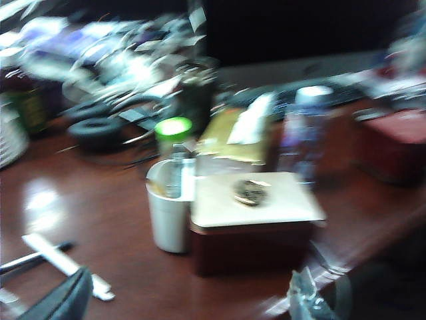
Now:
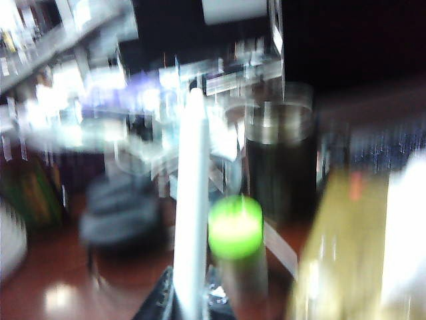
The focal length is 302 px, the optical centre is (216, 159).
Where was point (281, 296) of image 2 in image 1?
hidden
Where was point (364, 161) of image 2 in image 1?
[245, 106]
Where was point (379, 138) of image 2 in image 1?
[256, 94]
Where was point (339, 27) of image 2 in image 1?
[234, 24]
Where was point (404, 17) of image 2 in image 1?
[269, 23]
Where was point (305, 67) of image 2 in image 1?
[215, 44]
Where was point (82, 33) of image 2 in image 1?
out of view
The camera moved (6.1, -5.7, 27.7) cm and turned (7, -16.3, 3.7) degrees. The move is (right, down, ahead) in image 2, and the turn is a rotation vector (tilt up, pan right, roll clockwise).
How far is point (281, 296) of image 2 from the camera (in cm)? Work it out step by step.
Same point in image 1: hidden, so can't triangulate
Depth ≈ 29.7 cm
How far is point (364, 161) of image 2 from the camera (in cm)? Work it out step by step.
Same point in image 1: (245, 106)
Lens distortion: small
Corrected for the turn = (245, 106) rotated by (-7, 16.3, -3.7) degrees = (333, 137)
Parallax in x = 333 - 364 = -31 px
Pixels from centre = 333 - 216 = 117 px
Depth = (focal length × move right - pixels from centre × move ahead) / parallax = (302 × 6.1 - 117 × 27.7) / (-31) = (1842.2 - 3240.9) / (-31) = -1398.7 / (-31) = 45.1 cm
